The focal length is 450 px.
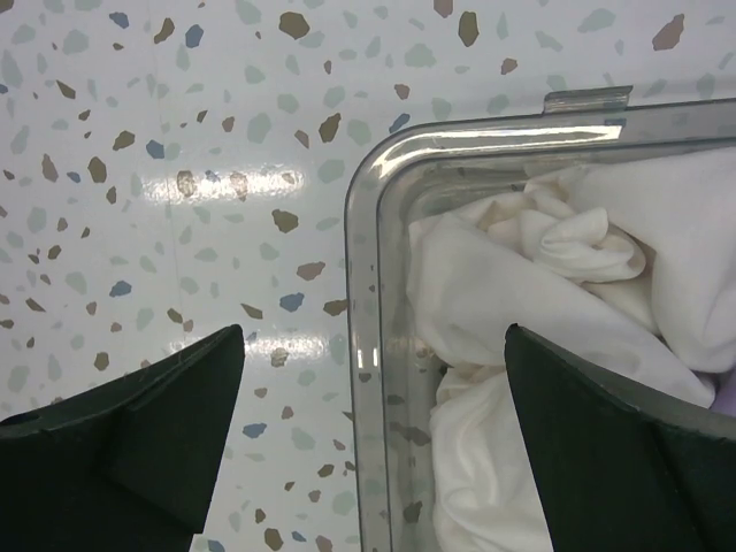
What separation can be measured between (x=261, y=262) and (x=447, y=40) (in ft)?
0.62

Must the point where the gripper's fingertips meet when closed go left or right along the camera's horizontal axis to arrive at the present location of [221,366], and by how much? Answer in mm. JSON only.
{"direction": "left", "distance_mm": 43}

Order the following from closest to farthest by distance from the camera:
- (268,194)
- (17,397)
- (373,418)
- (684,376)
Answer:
(684,376), (373,418), (268,194), (17,397)

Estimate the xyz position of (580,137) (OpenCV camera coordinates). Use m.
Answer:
(0.088, -0.063, 0.194)

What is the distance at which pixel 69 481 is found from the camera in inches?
2.60

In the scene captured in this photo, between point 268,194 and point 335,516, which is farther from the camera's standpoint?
point 335,516

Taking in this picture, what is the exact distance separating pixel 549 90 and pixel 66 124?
33.8cm

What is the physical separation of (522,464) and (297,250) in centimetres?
19.3

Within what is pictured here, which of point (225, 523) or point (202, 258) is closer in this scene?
point (202, 258)

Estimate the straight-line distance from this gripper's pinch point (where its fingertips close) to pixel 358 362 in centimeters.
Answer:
7.9

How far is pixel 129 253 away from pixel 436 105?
244 mm

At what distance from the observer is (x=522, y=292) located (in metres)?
0.20

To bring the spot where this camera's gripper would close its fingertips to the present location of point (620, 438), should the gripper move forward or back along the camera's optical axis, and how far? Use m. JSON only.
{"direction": "back", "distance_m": 0.069}

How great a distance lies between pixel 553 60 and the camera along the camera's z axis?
0.27m

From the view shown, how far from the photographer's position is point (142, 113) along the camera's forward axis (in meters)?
0.32

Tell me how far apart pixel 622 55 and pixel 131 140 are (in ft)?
1.08

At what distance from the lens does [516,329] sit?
0.14m

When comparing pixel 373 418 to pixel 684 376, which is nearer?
pixel 684 376

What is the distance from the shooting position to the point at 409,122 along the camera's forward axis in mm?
291

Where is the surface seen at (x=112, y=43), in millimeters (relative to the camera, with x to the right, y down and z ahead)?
(-187, -169, 314)

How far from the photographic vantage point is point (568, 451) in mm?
102

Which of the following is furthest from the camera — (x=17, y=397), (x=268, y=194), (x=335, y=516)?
(x=17, y=397)

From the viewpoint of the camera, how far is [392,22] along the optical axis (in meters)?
0.28

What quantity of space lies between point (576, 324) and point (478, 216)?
7.8 cm

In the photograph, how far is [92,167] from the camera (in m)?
0.33

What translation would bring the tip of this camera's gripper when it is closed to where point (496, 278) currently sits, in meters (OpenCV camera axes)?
(0.057, -0.020, 0.064)

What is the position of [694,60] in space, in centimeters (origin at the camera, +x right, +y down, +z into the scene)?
(18.5, -13.0, 26.1)
